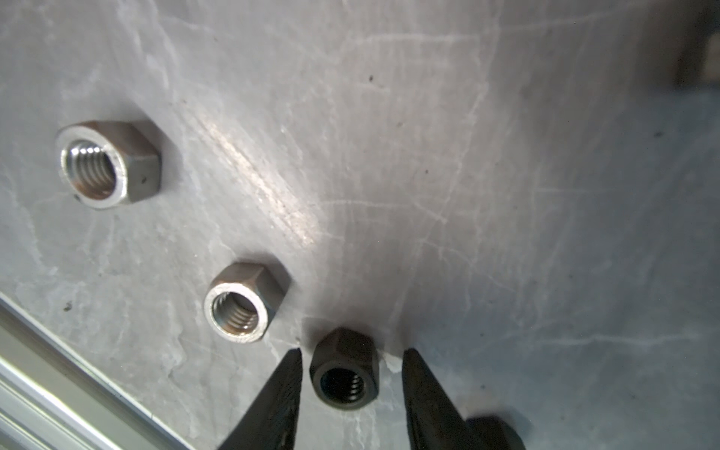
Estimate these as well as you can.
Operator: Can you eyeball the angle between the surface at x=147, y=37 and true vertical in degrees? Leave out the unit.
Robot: 90
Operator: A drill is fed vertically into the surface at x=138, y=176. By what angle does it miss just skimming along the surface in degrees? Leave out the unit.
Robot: 3
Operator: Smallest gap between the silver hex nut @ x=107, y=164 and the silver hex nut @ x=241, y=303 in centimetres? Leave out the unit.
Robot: 3.3
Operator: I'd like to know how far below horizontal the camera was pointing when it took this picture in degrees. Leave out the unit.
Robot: 69
